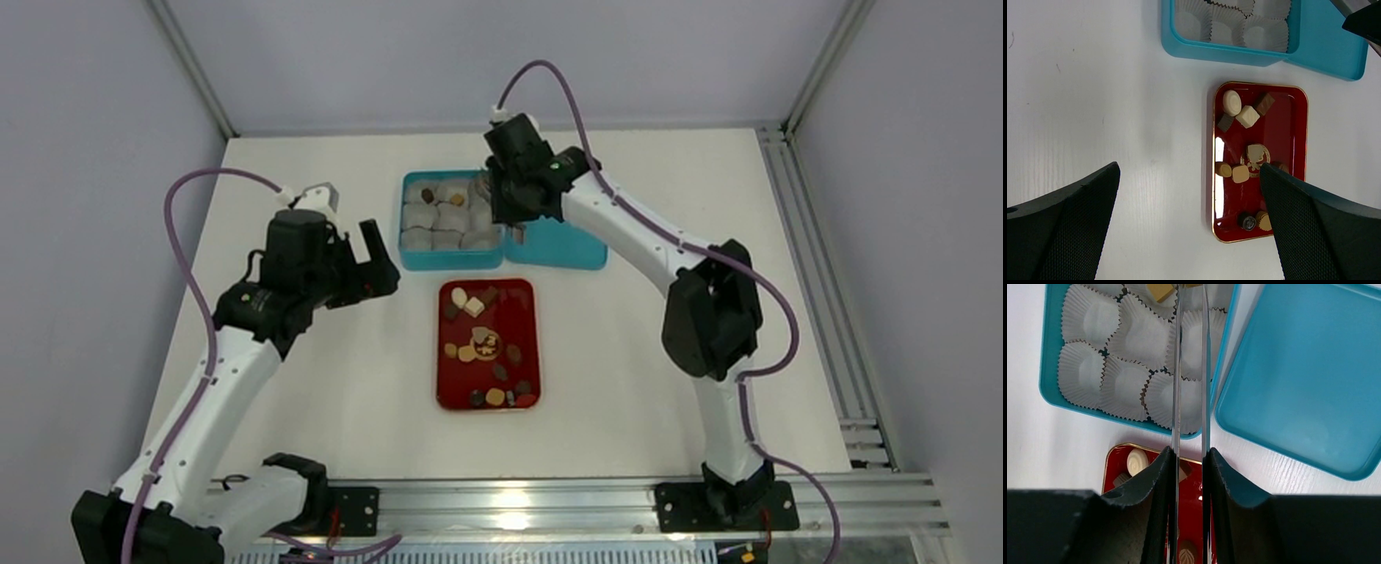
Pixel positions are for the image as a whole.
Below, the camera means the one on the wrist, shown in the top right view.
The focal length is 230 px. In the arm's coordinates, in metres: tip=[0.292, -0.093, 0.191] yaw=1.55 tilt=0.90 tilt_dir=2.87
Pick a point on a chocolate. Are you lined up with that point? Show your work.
Chocolate: at (1247, 116)
Where the gripper would land if it went straight down: (1152, 152)
Offset right in the image: about 0.139 m
Offset up in the image: about 0.052 m
Image right, in the arm's axes = (cos(yaw), sin(yaw)) = (cos(1.55), sin(1.55)) = (0.021, 1.000)
Image up, in the arm's axes = (-sin(yaw), cos(yaw)) = (-1.000, 0.021)
Move = offset right * image right + offset up * image up = 0.139 * (0.021, 1.000) + 0.052 * (-1.000, 0.021) = (-0.049, 0.140) m
New position = tip + move = (0.292, -0.093) + (-0.049, 0.140) = (0.243, 0.047) m
Length of the move = sqrt((-0.049)^2 + 0.140^2) = 0.148 m
Lined up (within 0.02 m)? 0.148 >= 0.02, so no
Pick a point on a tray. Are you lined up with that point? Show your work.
Tray: at (1290, 134)
Where the gripper would land if it went straight down: (1152, 152)
Offset right in the image: about 0.229 m
Offset up in the image: about 0.027 m
Image right, in the arm's axes = (cos(yaw), sin(yaw)) = (cos(1.55), sin(1.55)) = (0.021, 1.000)
Image up, in the arm's axes = (-sin(yaw), cos(yaw)) = (-1.000, 0.021)
Move = offset right * image right + offset up * image up = 0.229 * (0.021, 1.000) + 0.027 * (-1.000, 0.021) = (-0.022, 0.230) m
New position = tip + move = (0.292, -0.093) + (-0.022, 0.230) = (0.270, 0.137) m
Length of the move = sqrt((-0.022)^2 + 0.230^2) = 0.231 m
Lined up (within 0.02 m)? 0.231 >= 0.02, so no
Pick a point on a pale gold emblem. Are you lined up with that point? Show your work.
Pale gold emblem: at (1257, 157)
Where the gripper would land if it went straight down: (1152, 152)
Offset right in the image: about 0.158 m
Offset up in the image: about -0.009 m
Image right, in the arm's axes = (cos(yaw), sin(yaw)) = (cos(1.55), sin(1.55)) = (0.021, 1.000)
Image up, in the arm's axes = (-sin(yaw), cos(yaw)) = (-1.000, 0.021)
Move = offset right * image right + offset up * image up = 0.158 * (0.021, 1.000) + (-0.009) * (-1.000, 0.021) = (0.012, 0.158) m
New position = tip + move = (0.292, -0.093) + (0.012, 0.158) = (0.304, 0.065) m
Length of the move = sqrt(0.012^2 + 0.158^2) = 0.158 m
Lined up (within 0.02 m)? 0.158 >= 0.02, so no
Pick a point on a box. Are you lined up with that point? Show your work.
Box: at (1223, 54)
Where the gripper would land if it went straight down: (1152, 152)
Offset right in the image: about 0.089 m
Offset up in the image: about 0.132 m
Image right, in the arm's axes = (cos(yaw), sin(yaw)) = (cos(1.55), sin(1.55)) = (0.021, 1.000)
Image up, in the arm's axes = (-sin(yaw), cos(yaw)) = (-1.000, 0.021)
Move = offset right * image right + offset up * image up = 0.089 * (0.021, 1.000) + 0.132 * (-1.000, 0.021) = (-0.130, 0.092) m
New position = tip + move = (0.292, -0.093) + (-0.130, 0.092) = (0.162, -0.001) m
Length of the move = sqrt((-0.130)^2 + 0.092^2) = 0.159 m
Lined up (within 0.02 m)? 0.159 >= 0.02, so no
